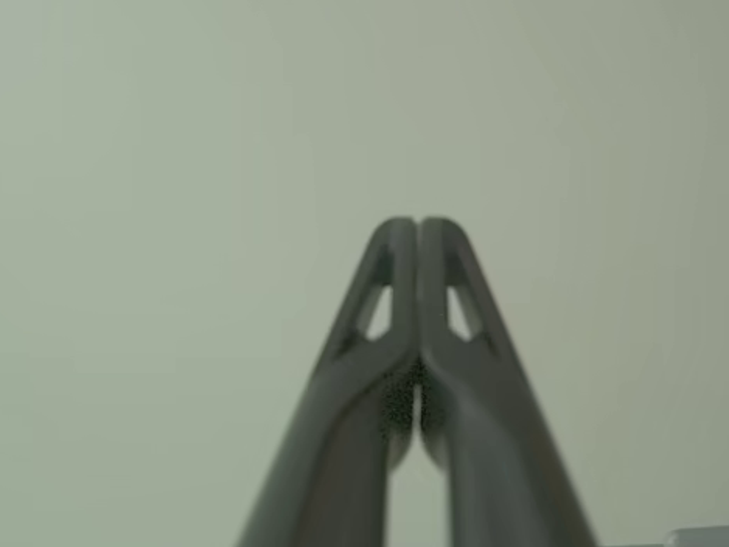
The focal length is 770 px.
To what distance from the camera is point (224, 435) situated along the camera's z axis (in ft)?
2.83

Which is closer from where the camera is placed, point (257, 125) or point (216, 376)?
point (257, 125)

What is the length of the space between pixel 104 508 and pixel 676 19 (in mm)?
799

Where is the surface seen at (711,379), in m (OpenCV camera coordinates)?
(0.363, 0.114, 0.794)

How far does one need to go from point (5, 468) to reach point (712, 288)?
2.559 feet

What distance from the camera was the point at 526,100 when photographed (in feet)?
2.11

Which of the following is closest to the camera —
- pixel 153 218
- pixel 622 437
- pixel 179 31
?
pixel 179 31

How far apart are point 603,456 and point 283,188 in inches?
18.34

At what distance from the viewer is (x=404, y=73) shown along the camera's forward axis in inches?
25.05

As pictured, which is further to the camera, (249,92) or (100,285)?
(100,285)

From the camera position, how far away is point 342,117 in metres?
0.66

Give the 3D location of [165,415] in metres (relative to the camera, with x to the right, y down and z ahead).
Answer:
(-0.209, 0.150, 0.848)

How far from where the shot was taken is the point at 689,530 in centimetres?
91.5

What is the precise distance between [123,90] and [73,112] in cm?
5.0

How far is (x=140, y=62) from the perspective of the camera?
0.64 m

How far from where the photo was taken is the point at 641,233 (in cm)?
70.6

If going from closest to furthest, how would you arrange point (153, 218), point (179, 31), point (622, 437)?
point (179, 31), point (153, 218), point (622, 437)

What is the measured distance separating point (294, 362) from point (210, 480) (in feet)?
0.65

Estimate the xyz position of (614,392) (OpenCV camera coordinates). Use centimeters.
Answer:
(26.3, 12.7, 80.6)

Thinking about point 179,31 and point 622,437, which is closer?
point 179,31

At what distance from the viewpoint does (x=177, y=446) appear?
873 millimetres

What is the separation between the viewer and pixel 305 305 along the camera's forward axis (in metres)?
0.77

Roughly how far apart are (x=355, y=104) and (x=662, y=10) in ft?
0.88
